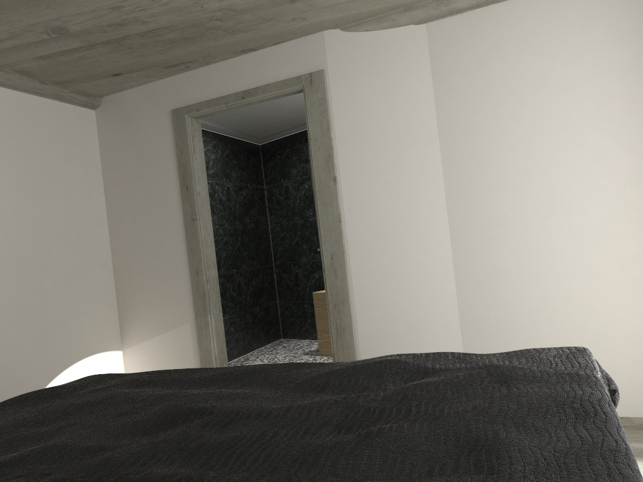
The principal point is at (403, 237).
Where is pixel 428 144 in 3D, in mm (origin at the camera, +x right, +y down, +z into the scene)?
(172, -637, 3785)

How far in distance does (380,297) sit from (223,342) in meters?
1.59

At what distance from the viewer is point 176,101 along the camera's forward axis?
454 centimetres

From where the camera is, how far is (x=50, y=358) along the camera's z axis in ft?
13.8

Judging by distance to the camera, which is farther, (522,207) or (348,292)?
(348,292)

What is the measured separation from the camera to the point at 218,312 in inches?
179

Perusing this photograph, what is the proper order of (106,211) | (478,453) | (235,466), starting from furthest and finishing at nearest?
(106,211) → (235,466) → (478,453)

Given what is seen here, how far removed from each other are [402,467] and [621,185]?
8.78 feet

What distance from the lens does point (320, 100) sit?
396 cm

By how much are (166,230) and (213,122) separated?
7.20 ft

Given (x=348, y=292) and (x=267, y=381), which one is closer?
(x=267, y=381)

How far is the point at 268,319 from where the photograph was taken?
7.55m

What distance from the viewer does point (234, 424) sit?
149 cm

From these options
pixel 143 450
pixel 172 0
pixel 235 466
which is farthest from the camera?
pixel 172 0

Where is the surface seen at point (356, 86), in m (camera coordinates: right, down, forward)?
(-0.34, -1.07, 3.90)

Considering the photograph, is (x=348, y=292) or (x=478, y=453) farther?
(x=348, y=292)

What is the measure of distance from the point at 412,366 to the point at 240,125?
5.49 metres

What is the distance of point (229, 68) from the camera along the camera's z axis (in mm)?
4303

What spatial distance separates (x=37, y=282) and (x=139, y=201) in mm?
1000

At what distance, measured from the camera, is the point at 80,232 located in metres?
4.62

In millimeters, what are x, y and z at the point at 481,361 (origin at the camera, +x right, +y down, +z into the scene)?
(276, 439, 1938)

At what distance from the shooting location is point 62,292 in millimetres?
4389

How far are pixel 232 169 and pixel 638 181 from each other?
5.27 meters
